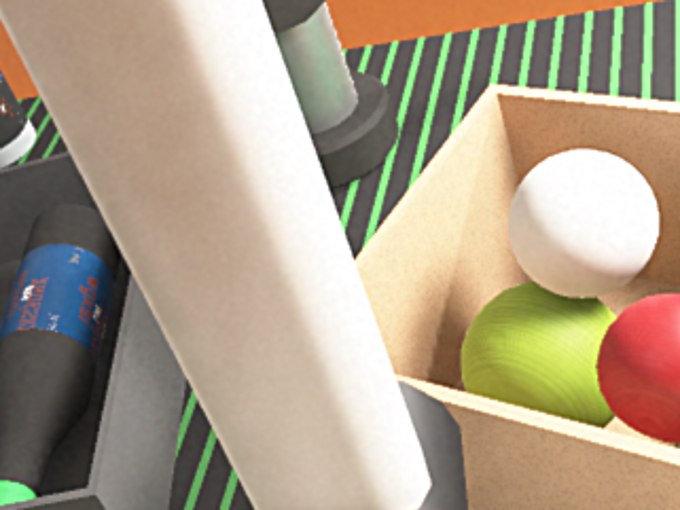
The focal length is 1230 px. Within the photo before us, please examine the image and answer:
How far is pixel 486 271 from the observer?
655mm

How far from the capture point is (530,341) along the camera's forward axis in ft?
1.804

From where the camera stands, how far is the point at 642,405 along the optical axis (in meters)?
0.475

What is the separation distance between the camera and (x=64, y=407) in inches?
26.62

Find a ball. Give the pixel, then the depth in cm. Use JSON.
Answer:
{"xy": [583, 223], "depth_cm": 52.3}

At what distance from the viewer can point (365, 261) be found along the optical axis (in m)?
0.561

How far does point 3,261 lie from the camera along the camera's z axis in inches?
33.92

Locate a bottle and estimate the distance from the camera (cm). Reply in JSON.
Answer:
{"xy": [47, 348], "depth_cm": 68.5}

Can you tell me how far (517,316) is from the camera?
559 mm

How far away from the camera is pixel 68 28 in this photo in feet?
0.750
